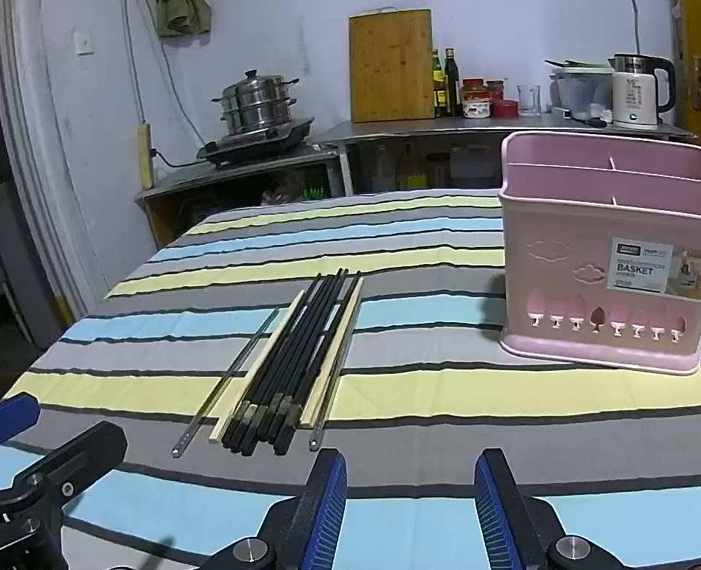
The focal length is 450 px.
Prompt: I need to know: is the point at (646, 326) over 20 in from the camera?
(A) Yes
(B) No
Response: (B)

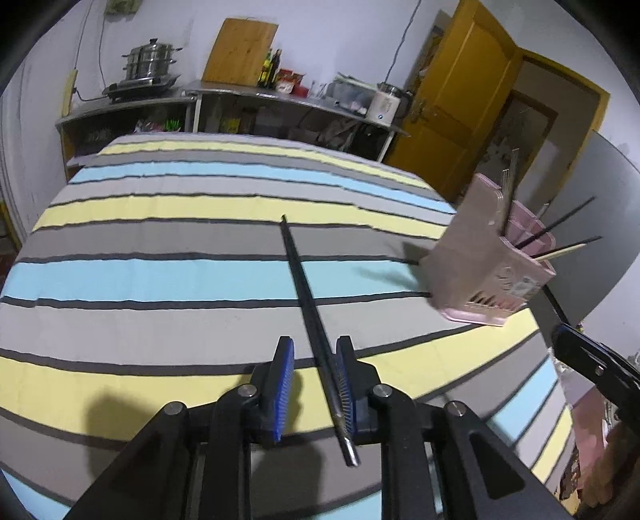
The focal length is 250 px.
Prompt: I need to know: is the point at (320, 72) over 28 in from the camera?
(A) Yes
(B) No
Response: (A)

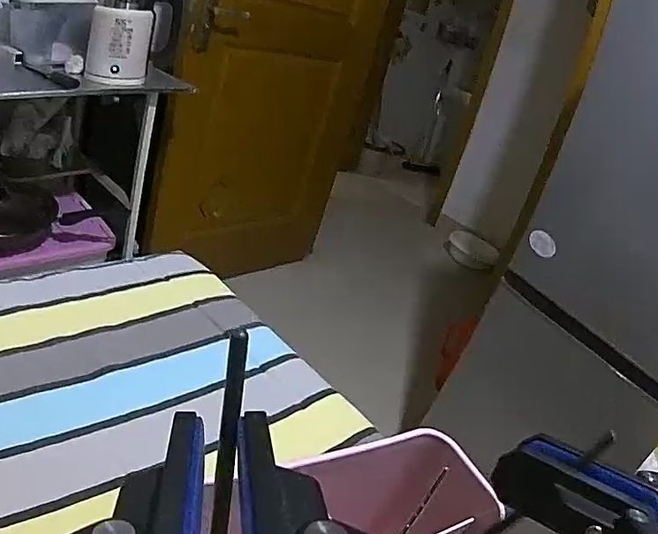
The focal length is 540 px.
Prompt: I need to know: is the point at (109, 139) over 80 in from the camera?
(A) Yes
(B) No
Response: (B)

